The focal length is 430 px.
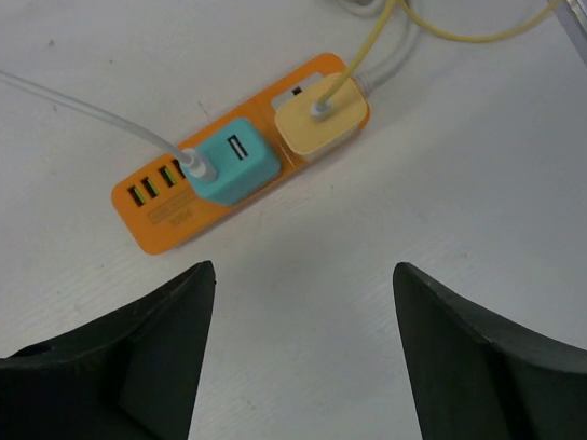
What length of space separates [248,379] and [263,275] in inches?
2.80

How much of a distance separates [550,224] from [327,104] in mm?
185

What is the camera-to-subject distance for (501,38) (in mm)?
266

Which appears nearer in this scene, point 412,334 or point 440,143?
point 412,334

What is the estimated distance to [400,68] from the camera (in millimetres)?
269

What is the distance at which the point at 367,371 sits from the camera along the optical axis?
0.281 metres

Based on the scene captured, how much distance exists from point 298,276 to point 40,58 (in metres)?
0.220

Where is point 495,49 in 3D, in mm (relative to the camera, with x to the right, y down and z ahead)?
(130, -110, 266)

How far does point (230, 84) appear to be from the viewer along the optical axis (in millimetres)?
275

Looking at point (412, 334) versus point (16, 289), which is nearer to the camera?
point (412, 334)

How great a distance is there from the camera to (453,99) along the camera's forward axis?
26.9 centimetres

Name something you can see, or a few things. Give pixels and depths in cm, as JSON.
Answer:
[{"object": "plug", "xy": [232, 165], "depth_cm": 20.0}, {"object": "socket", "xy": [161, 219], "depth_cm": 25.0}]

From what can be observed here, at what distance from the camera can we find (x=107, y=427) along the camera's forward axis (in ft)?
0.236

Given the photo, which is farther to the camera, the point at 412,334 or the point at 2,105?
the point at 2,105

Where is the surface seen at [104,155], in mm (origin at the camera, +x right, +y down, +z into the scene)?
(-124, -42, 281)

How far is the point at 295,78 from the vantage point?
0.242 metres

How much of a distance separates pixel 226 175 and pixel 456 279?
0.555 ft

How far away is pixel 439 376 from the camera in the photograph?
9.8 centimetres
